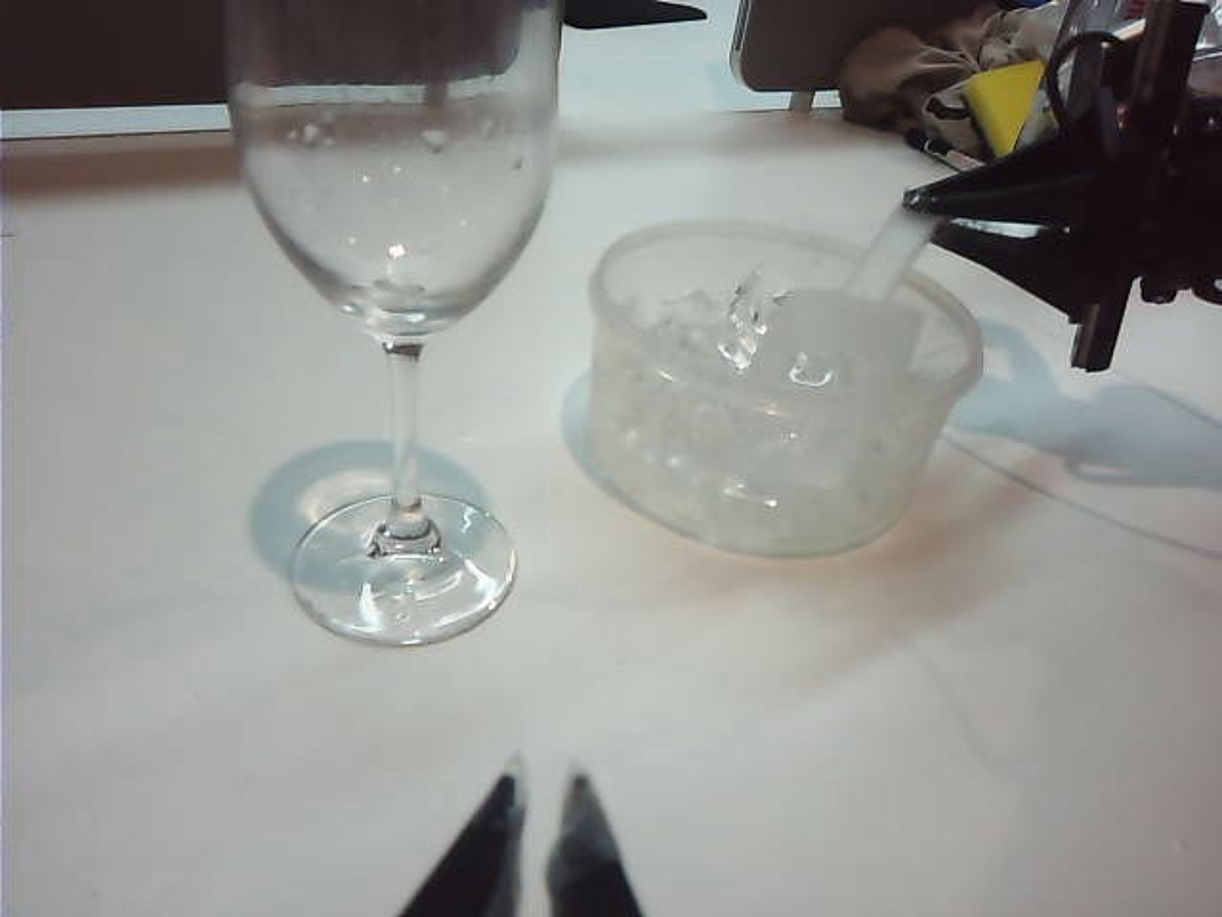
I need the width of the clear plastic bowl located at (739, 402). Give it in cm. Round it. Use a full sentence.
The breadth of the clear plastic bowl located at (739, 402) is about 13 centimeters.
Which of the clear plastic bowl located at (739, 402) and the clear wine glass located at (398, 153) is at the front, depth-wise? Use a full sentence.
In the depth comparison of the clear plastic bowl located at (739, 402) and the clear wine glass located at (398, 153), the closer one is the clear wine glass.
